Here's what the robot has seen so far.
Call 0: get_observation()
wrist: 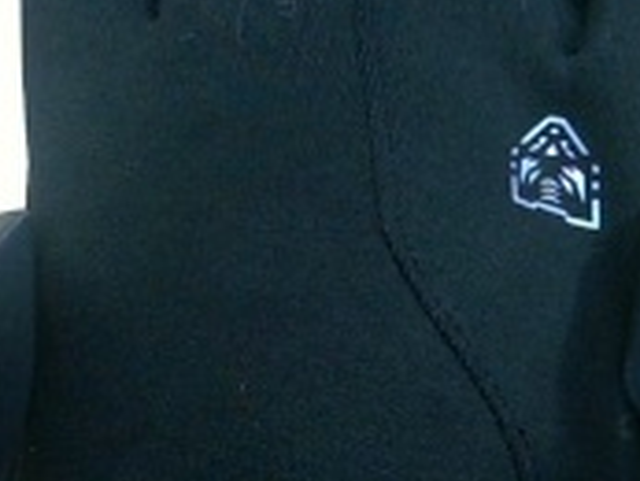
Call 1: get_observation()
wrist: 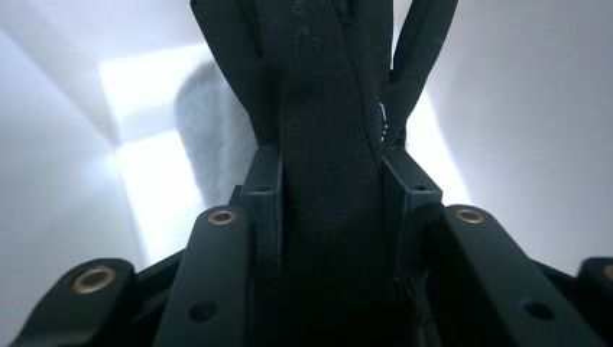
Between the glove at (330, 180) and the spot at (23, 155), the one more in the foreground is the glove at (330, 180).
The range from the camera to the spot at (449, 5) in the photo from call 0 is 10.5 centimeters.
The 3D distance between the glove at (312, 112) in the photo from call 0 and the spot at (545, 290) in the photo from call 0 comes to 3.6 centimeters.
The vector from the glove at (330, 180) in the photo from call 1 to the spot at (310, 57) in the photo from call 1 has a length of 3.6 centimeters.
